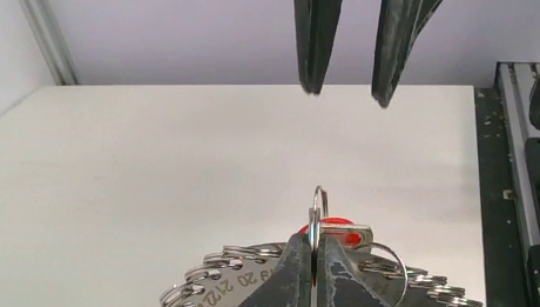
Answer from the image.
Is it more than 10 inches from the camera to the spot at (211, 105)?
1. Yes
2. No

1. Yes

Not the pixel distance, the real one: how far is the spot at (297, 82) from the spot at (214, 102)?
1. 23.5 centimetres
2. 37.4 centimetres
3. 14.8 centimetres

3. 14.8 centimetres

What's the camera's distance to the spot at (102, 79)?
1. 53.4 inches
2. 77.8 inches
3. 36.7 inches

3. 36.7 inches

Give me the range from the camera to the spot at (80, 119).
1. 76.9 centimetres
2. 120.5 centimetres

1. 76.9 centimetres

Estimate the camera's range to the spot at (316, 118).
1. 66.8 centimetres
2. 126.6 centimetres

1. 66.8 centimetres

